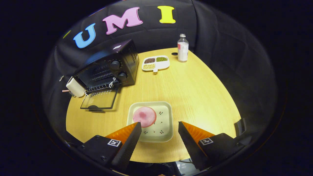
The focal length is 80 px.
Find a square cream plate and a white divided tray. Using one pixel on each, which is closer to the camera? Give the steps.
Square cream plate: pixel (166, 114), depth ≈ 23.8 cm
White divided tray: pixel (164, 65), depth ≈ 40.3 cm
Depths: 23.8 < 40.3
Closer to the camera: square cream plate
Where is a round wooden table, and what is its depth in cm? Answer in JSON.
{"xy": [195, 92], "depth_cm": 27.1}
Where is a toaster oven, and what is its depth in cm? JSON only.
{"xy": [110, 68], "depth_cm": 25.0}
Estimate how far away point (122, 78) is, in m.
0.298
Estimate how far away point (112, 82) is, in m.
0.313
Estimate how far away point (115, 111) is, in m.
0.275
